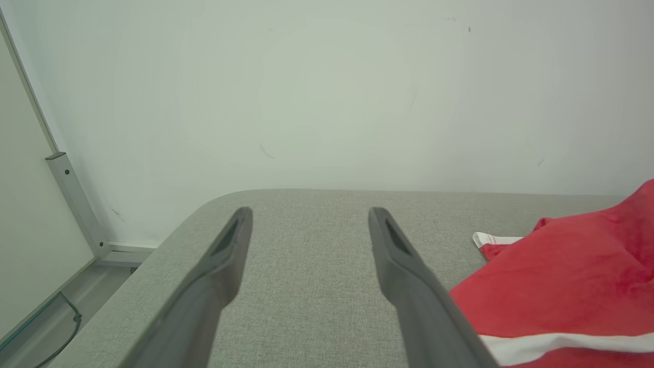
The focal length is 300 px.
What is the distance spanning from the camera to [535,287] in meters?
0.229

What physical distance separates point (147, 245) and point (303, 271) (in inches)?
26.08

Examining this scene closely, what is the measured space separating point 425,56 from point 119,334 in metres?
0.573

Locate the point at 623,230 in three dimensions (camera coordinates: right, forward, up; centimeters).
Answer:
(26.8, 26.8, -4.2)

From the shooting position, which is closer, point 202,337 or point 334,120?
point 202,337

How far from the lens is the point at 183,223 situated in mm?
418

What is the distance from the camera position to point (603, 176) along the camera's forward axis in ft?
1.898

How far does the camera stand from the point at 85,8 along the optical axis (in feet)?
1.682

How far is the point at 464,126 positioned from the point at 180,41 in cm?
56.0

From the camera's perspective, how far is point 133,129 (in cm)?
61.5

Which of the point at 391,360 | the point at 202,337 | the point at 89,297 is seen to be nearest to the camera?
the point at 202,337

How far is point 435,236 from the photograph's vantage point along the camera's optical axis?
0.334m

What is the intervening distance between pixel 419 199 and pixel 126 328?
0.378 metres

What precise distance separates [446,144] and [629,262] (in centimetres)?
36.6

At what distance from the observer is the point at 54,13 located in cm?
52.0

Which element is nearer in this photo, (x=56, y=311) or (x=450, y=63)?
(x=450, y=63)

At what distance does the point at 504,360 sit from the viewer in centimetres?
18.1

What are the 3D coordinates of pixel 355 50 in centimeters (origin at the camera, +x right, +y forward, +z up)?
(5.1, 51.8, 23.6)

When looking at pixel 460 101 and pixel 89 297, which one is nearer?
pixel 460 101

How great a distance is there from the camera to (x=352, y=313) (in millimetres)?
243

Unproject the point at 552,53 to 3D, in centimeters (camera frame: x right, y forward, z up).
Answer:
(37.7, 49.7, 21.9)

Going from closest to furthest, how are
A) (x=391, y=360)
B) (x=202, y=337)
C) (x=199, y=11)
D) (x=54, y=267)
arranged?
(x=202, y=337) → (x=391, y=360) → (x=199, y=11) → (x=54, y=267)

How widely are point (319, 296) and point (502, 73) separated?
496 millimetres
